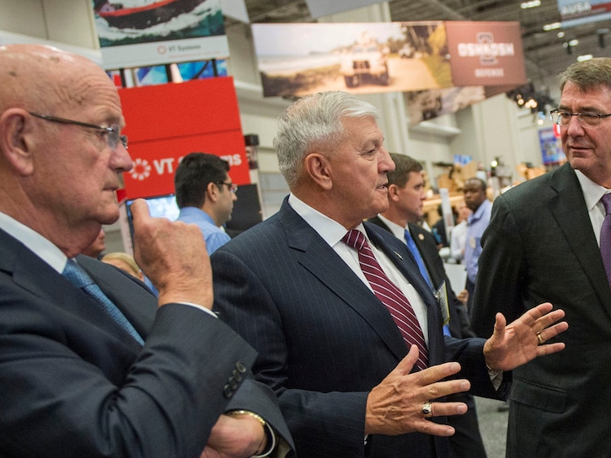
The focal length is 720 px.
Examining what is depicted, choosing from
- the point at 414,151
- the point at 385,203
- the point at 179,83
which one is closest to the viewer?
the point at 385,203

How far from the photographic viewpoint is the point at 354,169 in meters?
1.88

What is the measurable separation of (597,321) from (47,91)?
5.62 ft

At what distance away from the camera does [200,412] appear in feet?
3.48

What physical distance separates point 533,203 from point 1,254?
5.67ft

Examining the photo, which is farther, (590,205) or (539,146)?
(539,146)

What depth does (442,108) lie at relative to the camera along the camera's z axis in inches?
640

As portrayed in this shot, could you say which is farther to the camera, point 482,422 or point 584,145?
point 482,422

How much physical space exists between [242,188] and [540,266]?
3659mm

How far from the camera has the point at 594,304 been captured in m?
2.18

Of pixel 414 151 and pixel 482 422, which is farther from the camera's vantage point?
pixel 414 151

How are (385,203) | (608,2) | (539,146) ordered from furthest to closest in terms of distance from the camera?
(539,146) > (608,2) > (385,203)

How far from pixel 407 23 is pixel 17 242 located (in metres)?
11.8

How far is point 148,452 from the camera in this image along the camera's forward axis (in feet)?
3.26

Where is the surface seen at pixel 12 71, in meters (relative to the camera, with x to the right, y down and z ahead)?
(-0.45, -0.24, 1.15)

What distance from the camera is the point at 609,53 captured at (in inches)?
1206

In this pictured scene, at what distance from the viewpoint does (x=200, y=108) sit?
16.9 feet

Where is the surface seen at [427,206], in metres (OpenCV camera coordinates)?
(2.11, -0.38, 12.42)

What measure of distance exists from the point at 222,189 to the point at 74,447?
10.3 ft

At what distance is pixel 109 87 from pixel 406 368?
778 millimetres

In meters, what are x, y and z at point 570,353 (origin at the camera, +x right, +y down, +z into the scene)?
(0.83, 0.39, 2.21)

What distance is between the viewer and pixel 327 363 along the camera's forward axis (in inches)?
67.3

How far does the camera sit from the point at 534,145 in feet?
104
